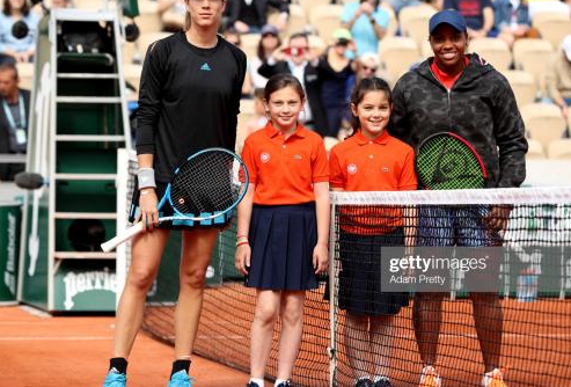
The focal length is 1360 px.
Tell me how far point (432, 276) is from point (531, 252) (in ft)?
13.1

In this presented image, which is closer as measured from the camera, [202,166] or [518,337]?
[202,166]

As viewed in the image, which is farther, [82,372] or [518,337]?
[518,337]

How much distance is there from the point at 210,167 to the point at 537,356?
137 inches

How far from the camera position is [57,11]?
12.4 meters

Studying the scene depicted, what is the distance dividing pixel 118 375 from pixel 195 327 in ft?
1.61

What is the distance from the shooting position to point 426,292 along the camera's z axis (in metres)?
7.32

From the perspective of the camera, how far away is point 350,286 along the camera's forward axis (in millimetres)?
7613

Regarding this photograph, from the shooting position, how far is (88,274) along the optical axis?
12.3 metres

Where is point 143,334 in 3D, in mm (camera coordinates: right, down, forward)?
(-1161, 1147, 11152)

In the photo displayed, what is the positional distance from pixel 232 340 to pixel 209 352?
1.15 ft

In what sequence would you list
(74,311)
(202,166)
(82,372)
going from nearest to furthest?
(202,166)
(82,372)
(74,311)

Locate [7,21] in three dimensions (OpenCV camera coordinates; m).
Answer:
(-3.31, -2.05, 16.32)

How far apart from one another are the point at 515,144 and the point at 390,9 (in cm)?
1197

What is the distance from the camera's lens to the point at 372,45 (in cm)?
1796

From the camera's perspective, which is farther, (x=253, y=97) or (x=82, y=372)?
(x=253, y=97)

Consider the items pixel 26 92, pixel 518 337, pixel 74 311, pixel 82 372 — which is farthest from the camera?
pixel 26 92

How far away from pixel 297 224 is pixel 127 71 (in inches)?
367

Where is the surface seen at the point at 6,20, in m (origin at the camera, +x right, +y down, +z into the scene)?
(-3.32, -2.06, 16.31)

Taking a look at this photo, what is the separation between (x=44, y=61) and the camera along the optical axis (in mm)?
12766

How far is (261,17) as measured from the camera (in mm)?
17705

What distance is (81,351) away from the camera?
32.1 ft

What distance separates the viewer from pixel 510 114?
748cm
